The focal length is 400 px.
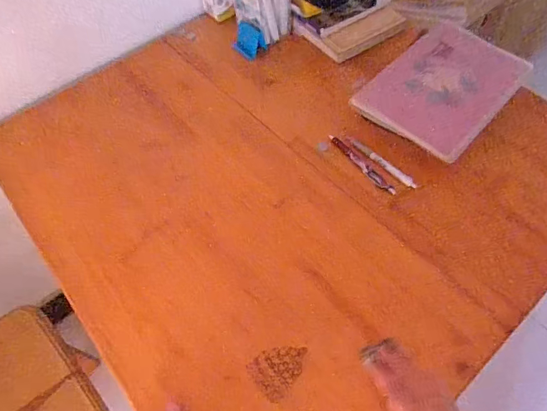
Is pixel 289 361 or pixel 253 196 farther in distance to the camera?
pixel 253 196

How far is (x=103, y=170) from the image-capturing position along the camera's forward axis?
25.41 inches

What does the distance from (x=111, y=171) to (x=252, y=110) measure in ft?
0.852

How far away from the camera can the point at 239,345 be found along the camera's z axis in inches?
19.61

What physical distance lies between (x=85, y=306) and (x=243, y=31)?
55.6 centimetres

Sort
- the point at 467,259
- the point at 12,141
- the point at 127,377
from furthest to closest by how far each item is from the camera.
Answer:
the point at 12,141 > the point at 467,259 > the point at 127,377

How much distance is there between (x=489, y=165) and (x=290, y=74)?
1.239 ft

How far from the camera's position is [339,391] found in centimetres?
45.9

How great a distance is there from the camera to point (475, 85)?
63.3 centimetres

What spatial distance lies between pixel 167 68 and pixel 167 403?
0.584 metres

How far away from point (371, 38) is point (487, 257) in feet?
1.449

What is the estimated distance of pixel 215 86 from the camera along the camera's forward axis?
745 mm

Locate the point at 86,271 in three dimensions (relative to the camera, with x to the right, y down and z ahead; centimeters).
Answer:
(-25.7, 9.1, 55.1)

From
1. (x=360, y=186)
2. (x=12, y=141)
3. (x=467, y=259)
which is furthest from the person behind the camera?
(x=12, y=141)

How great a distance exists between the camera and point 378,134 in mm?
621

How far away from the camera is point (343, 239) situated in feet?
1.883

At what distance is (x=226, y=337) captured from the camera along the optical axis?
50.7cm

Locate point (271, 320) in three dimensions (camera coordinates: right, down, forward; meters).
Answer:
(-0.003, 0.148, 0.514)

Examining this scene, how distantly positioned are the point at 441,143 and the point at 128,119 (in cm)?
51.8

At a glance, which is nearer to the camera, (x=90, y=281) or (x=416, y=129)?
(x=90, y=281)

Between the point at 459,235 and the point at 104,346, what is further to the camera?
the point at 459,235

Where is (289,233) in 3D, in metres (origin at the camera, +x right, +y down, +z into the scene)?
(0.023, 0.041, 0.585)

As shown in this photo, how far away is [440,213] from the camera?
570 millimetres
